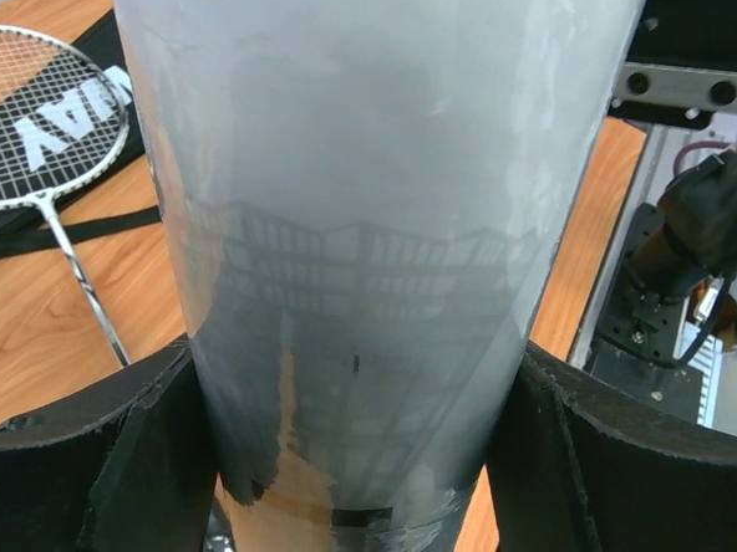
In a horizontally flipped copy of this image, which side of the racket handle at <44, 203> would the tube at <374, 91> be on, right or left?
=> left
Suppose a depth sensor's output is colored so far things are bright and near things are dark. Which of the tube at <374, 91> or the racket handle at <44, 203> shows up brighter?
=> the racket handle
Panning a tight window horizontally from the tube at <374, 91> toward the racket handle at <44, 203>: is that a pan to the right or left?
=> left
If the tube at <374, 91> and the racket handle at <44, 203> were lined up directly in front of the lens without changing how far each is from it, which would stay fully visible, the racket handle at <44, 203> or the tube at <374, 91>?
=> the tube
